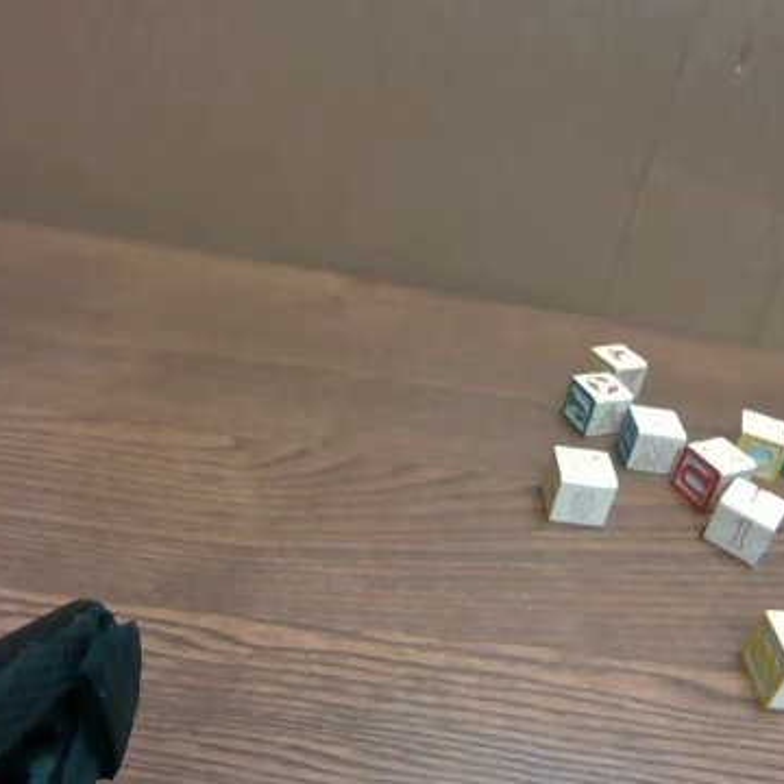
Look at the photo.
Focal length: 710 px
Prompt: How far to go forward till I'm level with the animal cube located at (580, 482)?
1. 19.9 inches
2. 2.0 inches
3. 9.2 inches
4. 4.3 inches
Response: 3.

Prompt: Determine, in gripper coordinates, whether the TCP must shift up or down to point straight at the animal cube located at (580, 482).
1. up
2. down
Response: 2.

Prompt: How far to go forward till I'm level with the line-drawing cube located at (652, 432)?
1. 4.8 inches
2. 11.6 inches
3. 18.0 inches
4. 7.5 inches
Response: 2.

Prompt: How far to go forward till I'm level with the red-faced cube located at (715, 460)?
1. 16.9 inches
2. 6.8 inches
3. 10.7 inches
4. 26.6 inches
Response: 3.

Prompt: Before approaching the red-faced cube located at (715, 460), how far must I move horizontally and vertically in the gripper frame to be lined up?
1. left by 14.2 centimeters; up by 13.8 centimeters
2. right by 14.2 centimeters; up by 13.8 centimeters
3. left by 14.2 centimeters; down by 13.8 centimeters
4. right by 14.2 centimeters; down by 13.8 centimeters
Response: 4.

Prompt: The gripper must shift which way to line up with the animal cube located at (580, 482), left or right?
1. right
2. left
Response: 1.

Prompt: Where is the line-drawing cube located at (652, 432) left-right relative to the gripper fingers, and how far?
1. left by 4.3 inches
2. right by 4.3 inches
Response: 2.

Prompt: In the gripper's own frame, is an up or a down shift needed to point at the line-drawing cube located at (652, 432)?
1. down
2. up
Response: 1.

